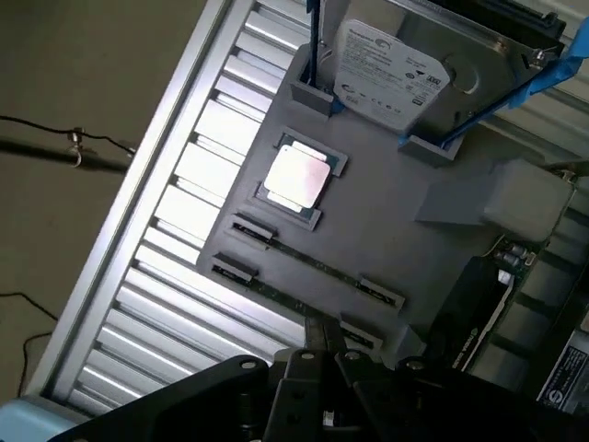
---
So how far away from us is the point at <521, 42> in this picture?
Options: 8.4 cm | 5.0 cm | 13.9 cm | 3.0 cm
13.9 cm
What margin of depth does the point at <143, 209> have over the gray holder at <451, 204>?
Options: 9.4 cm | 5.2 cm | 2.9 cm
9.4 cm
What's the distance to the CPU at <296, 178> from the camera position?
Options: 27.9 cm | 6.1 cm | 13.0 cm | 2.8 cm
27.9 cm
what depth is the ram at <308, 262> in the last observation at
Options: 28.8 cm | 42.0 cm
28.8 cm
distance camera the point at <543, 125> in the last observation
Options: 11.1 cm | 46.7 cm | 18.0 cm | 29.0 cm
29.0 cm
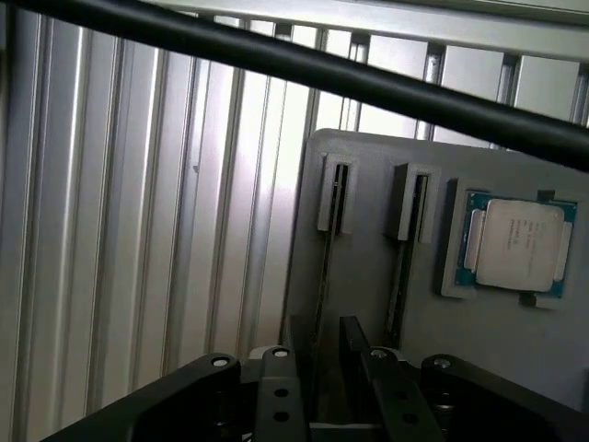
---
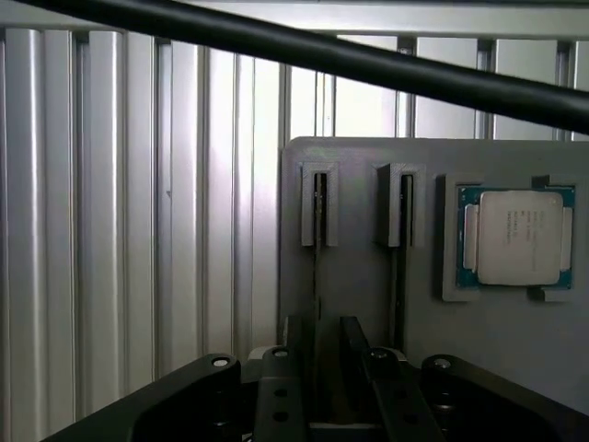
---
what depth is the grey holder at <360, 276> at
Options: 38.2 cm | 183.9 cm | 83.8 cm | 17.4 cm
17.4 cm
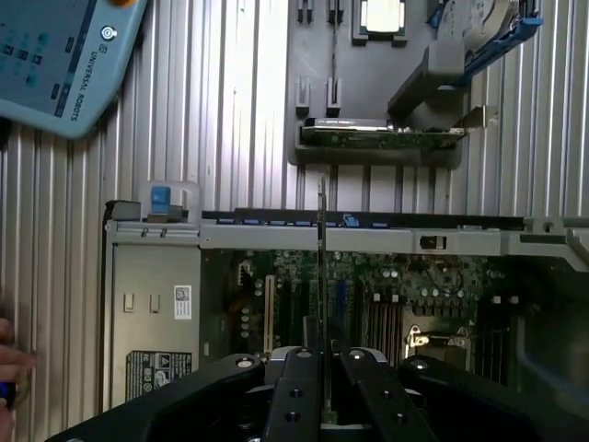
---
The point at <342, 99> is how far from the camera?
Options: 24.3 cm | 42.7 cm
42.7 cm
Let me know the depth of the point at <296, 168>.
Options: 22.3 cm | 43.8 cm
43.8 cm
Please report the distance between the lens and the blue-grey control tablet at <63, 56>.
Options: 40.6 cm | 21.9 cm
40.6 cm
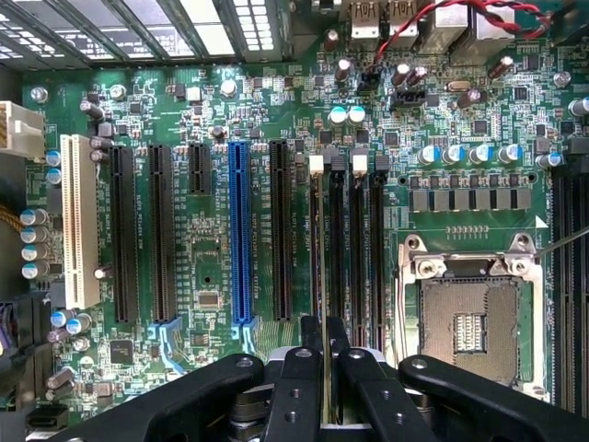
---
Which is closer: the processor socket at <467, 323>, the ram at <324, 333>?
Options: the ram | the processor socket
the ram
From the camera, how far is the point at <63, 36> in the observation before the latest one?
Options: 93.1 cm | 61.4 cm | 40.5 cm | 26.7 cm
40.5 cm
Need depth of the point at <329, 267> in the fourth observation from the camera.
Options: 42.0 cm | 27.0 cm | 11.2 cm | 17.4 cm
42.0 cm
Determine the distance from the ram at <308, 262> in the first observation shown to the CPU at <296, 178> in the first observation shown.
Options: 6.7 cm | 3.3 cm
6.7 cm
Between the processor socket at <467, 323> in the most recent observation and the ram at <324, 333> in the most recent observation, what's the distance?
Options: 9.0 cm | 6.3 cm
9.0 cm
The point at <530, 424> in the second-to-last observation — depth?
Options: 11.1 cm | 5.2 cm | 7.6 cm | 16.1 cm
7.6 cm
